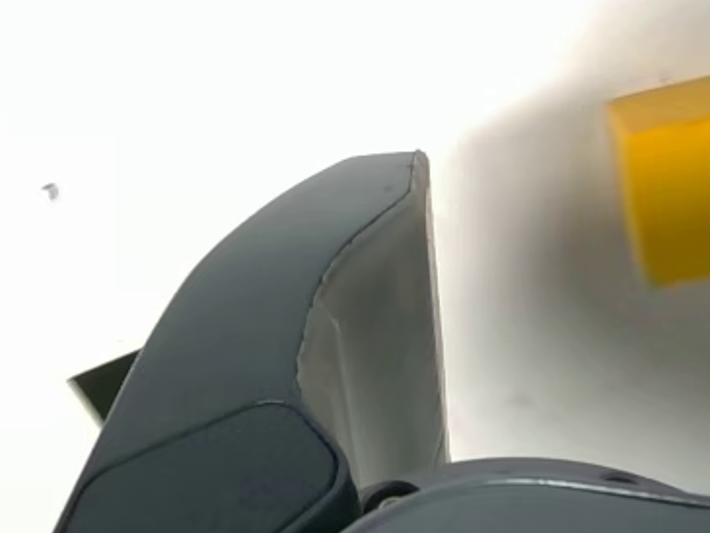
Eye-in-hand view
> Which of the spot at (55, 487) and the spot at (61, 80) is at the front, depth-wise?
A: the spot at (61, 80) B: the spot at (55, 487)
A: the spot at (61, 80)
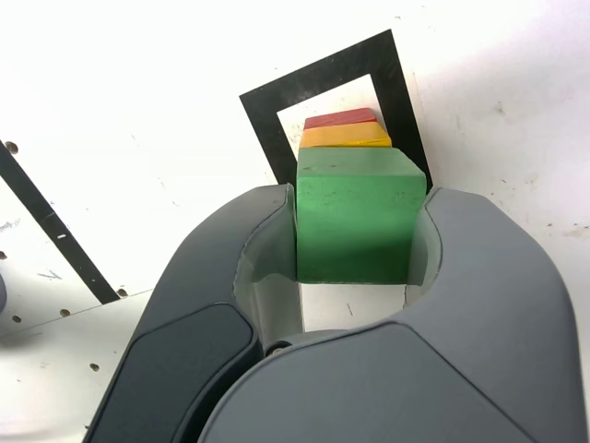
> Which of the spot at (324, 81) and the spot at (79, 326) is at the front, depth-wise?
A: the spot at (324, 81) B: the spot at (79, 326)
A: the spot at (324, 81)
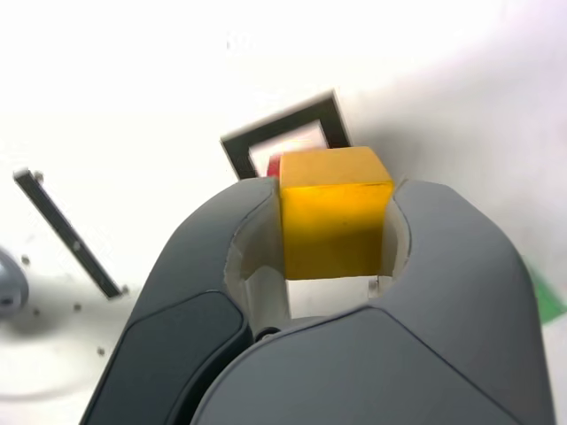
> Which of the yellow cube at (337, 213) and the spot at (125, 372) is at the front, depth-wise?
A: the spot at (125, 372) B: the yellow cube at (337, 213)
A: the spot at (125, 372)
